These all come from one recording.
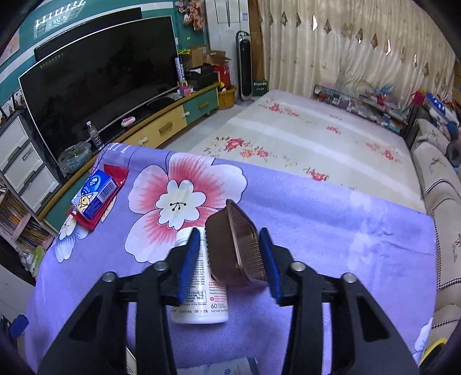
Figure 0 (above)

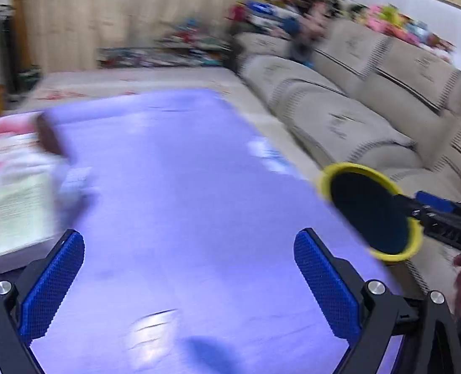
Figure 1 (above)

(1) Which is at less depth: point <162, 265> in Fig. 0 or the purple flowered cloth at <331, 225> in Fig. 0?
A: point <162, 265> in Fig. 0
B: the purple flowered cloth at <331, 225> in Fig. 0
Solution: A
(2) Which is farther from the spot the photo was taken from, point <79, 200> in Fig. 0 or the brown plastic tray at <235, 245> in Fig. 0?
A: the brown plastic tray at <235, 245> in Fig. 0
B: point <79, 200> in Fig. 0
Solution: B
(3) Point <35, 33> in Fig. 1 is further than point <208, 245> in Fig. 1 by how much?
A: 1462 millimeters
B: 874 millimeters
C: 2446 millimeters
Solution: A
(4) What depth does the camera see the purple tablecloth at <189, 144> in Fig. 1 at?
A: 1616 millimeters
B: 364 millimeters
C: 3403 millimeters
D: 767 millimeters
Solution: B
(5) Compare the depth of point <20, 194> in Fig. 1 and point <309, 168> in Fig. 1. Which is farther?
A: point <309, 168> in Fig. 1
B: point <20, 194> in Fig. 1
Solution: A
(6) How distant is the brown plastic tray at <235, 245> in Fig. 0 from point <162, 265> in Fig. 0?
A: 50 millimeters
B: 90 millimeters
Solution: A
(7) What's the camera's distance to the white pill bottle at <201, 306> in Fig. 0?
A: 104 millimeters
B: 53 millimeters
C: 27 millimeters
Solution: A
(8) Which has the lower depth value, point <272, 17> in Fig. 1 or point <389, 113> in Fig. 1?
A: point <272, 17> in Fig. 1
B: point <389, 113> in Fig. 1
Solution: B
